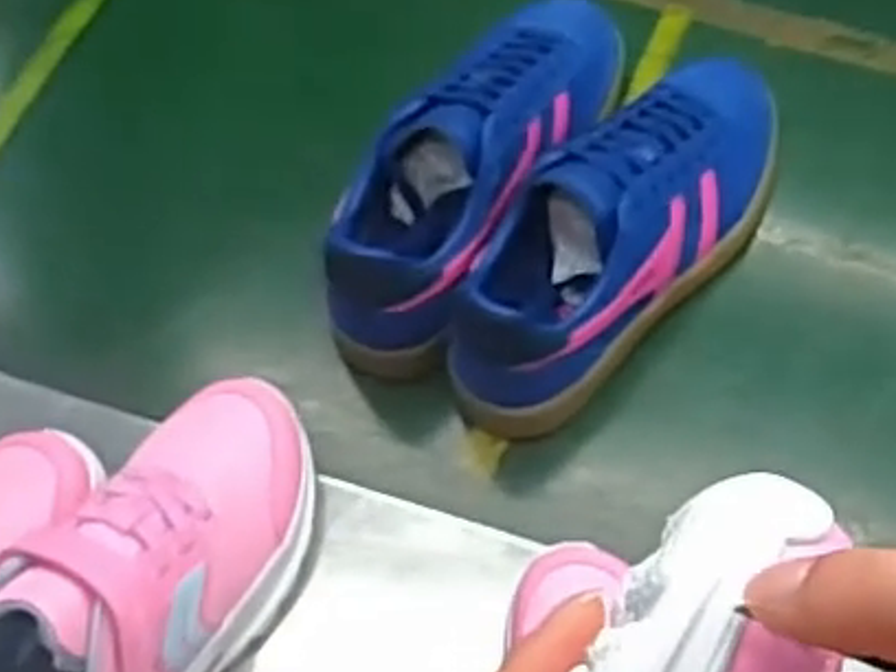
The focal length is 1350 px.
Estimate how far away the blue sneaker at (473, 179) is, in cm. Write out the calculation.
Edges: (590, 1), (341, 355)
Real span across the view: about 23.4 cm
Span in pixels = sqrt((590 - 341)^2 + (355 - 1)^2) = 433 px
Depth = focal length * real span / span in pixels = 1350 * 23.4 / 433 = 73.0 cm
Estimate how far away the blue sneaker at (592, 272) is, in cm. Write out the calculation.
Edges: (455, 395), (766, 83)
Real span across the view: about 23.4 cm
Span in pixels = sqrt((766 - 455)^2 + (395 - 83)^2) = 441 px
Depth = focal length * real span / span in pixels = 1350 * 23.4 / 441 = 71.6 cm
